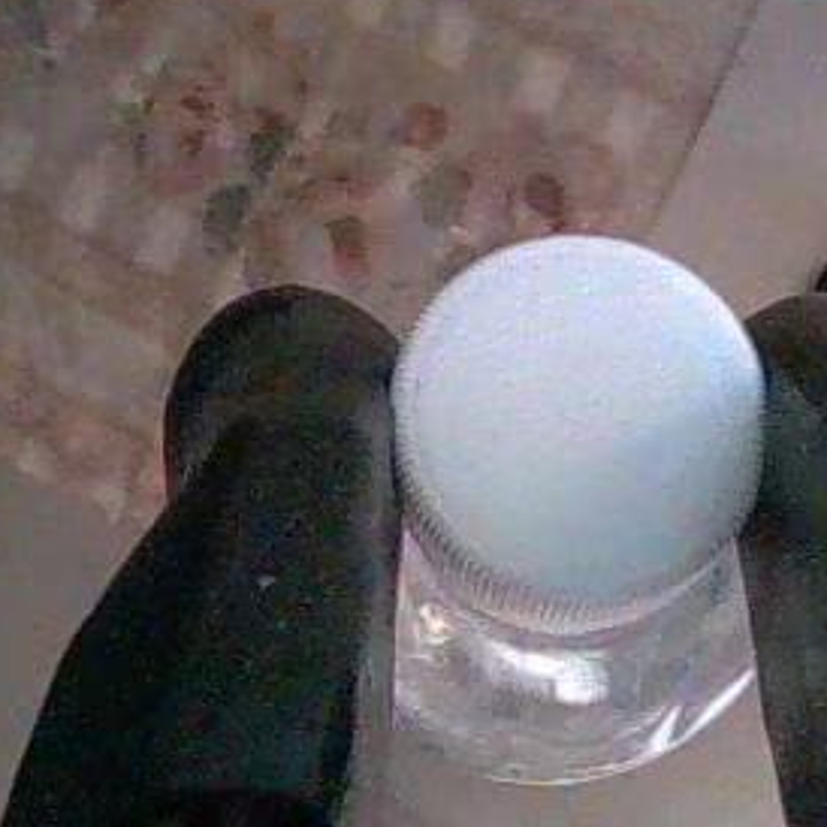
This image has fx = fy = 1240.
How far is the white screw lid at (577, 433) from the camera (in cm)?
9.2
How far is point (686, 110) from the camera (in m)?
0.647
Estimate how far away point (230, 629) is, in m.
0.062
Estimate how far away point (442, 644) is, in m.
0.105
